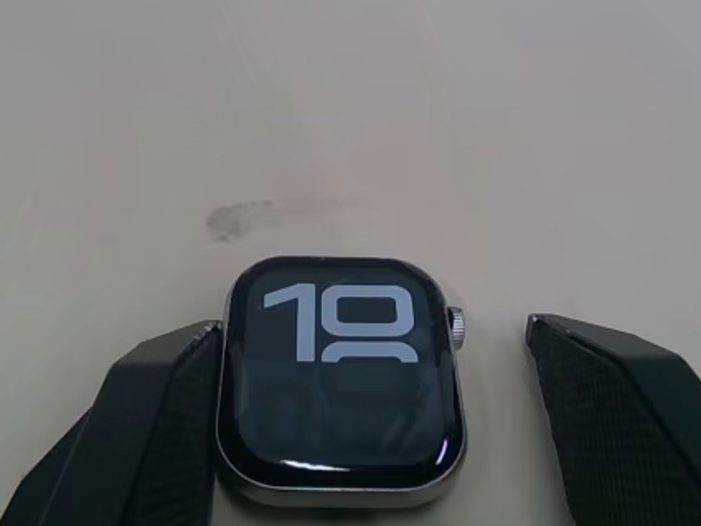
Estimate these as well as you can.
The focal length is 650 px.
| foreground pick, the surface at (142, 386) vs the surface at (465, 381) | surface at (142, 386) |
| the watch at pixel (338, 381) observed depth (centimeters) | 9.3 |
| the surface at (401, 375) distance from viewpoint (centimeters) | 9.1 |
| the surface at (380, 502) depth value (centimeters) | 8.4 |
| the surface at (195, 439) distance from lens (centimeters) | 8.5 |
